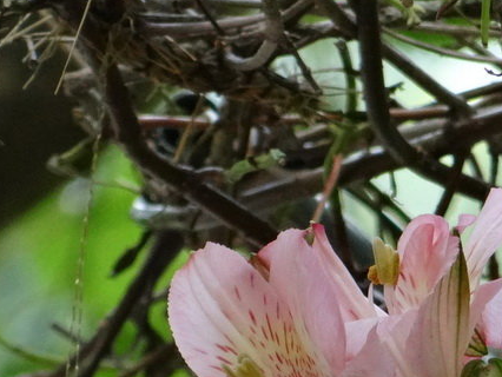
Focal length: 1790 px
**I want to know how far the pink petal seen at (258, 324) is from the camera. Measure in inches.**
approx. 22.5 inches

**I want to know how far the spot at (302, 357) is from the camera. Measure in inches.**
approx. 22.2 inches

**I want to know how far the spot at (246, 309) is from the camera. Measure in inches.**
approx. 22.5 inches

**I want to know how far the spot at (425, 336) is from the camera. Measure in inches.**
approx. 22.3 inches

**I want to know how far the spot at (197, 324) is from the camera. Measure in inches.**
approx. 22.8 inches

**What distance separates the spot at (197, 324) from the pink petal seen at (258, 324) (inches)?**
approx. 0.9 inches

